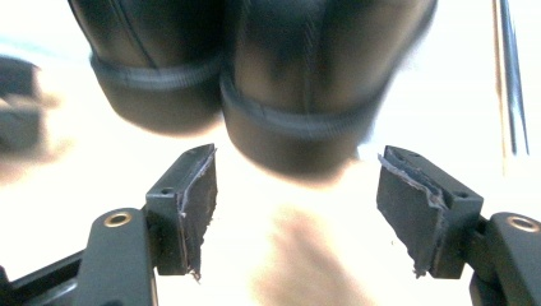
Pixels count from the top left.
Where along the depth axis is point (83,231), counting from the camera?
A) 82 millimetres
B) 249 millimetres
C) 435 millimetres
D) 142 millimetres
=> D) 142 millimetres
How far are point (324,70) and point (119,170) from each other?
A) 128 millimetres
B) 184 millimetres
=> A) 128 millimetres
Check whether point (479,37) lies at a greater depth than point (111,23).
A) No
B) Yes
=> B) Yes
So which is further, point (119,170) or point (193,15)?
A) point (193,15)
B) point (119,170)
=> B) point (119,170)
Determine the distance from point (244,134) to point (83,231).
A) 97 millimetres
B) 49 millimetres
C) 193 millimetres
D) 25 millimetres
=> A) 97 millimetres
